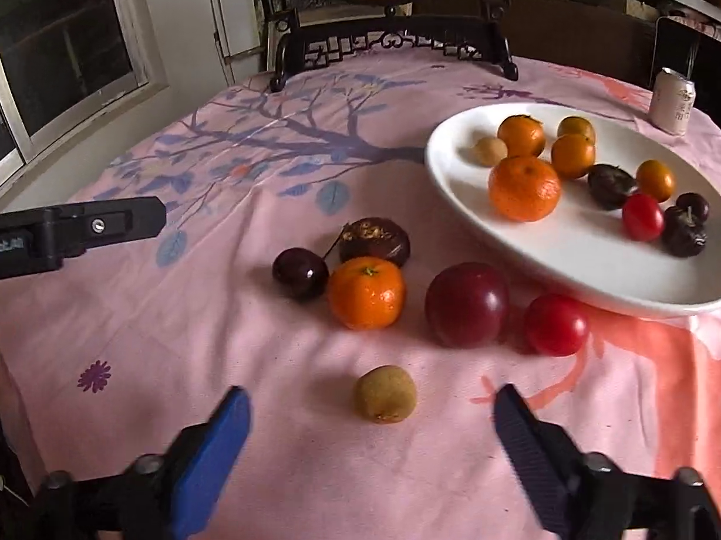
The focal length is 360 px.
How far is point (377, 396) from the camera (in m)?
0.134
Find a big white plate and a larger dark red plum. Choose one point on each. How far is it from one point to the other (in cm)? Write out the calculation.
Big white plate: at (579, 248), depth ≈ 19.6 cm
Larger dark red plum: at (468, 299), depth ≈ 14.8 cm
Offset in the image plane ≈ 9.2 cm
Depth offset = 19.6 - 14.8 = 4.8 cm
Distance = √(offset in the image plane² + depth offset²) = √(9.2² + 4.8²) = 10.4 cm
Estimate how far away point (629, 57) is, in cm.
72.5
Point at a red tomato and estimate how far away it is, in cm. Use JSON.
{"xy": [556, 320], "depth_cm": 14.6}
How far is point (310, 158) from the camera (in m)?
0.304
